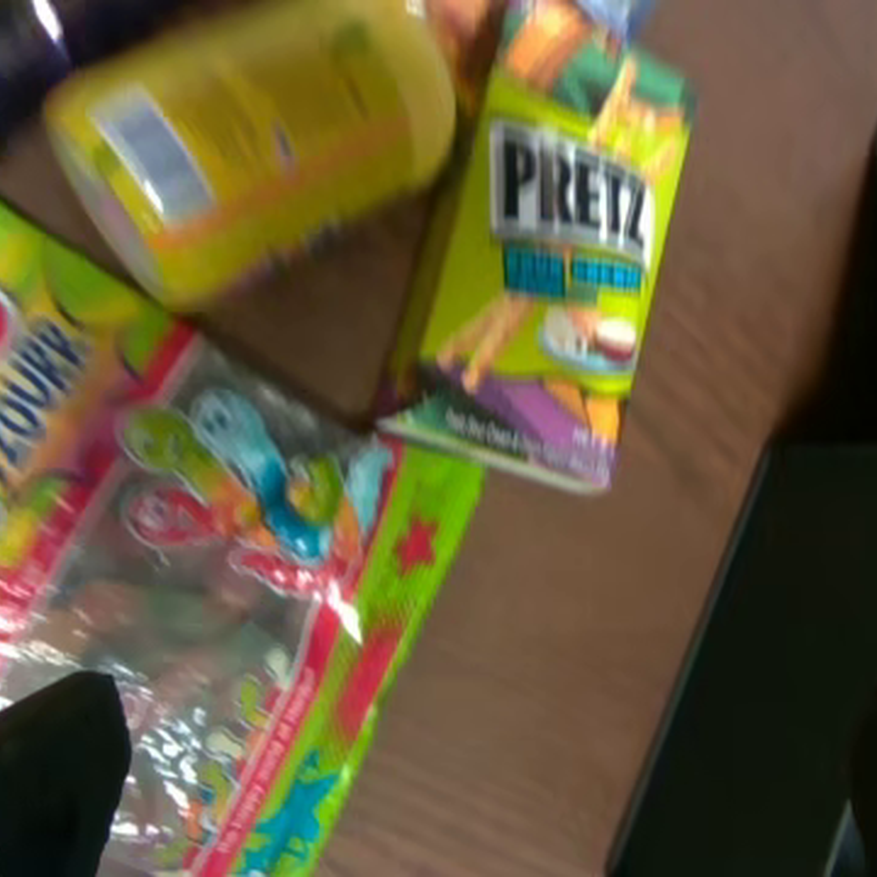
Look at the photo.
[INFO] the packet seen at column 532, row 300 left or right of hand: right
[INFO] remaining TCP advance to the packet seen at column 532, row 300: 7 in
